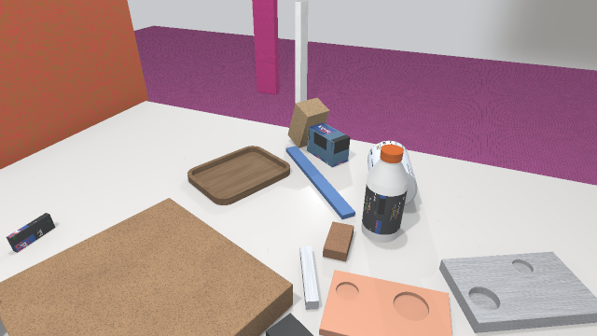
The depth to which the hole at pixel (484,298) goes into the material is 1.1 centimetres.
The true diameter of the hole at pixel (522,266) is 2.5 centimetres.
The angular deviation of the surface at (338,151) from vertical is 0°.
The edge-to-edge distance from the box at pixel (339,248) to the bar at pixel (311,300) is 1.6 centimetres.
